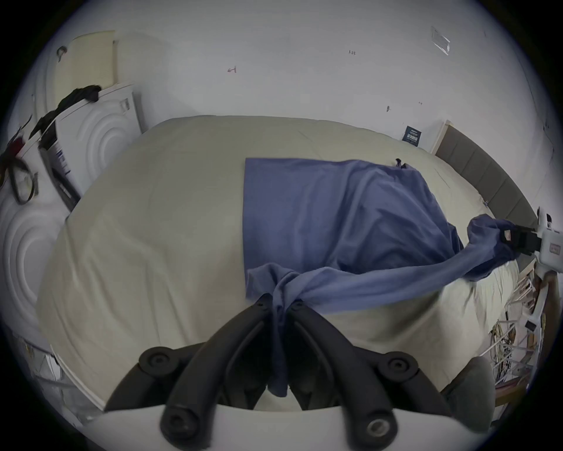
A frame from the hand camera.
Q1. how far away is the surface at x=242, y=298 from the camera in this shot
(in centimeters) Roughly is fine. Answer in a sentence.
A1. I'd say 20 centimetres.

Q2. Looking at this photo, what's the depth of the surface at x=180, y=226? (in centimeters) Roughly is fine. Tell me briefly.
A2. About 25 centimetres from the camera.

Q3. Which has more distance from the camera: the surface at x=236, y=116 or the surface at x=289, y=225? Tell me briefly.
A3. The surface at x=236, y=116, I'd say.

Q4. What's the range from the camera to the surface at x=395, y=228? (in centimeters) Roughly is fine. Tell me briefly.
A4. Looks like 28 centimetres.

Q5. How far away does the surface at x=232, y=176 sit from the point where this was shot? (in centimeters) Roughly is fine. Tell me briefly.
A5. Roughly 35 centimetres from the viewpoint.

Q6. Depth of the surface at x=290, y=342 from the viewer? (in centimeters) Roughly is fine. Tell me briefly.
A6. Estimated at 8 centimetres.

